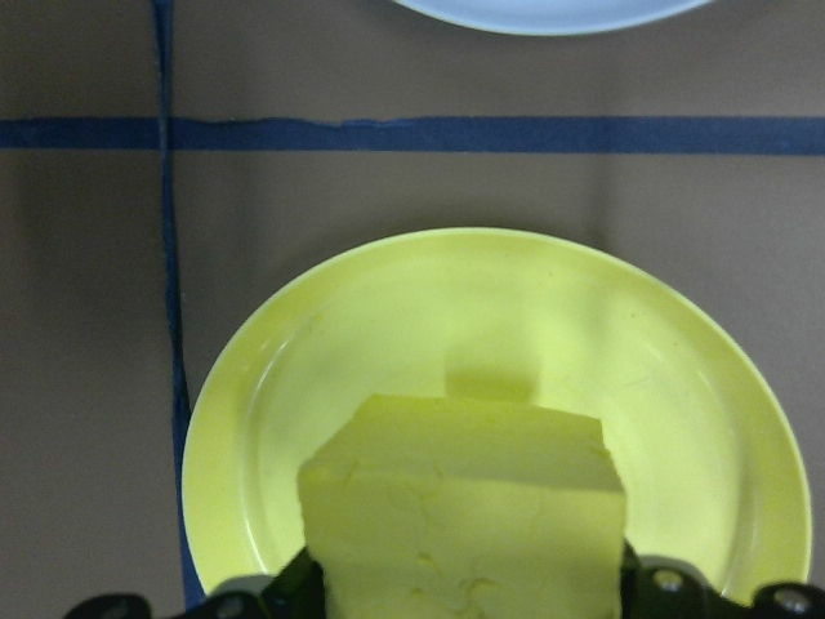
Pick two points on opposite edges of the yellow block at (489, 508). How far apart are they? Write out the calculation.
Actual size ~ 6.3 cm
Endpoints: (302, 508), (624, 508)
Apparent size = 624 - 302 = 322 px
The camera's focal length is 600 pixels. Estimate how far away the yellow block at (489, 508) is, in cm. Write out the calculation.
Distance from the camera = focal length * actual size / apparent size = 600 * 6.3 / 322 = 11.7 cm
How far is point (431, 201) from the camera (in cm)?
18.4
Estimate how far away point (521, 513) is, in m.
0.116
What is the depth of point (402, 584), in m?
0.122
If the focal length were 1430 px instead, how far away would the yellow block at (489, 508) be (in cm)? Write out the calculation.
Distance from the camera = focal length * actual size / apparent size = 1430 * 6.3 / 322 = 28.0 cm
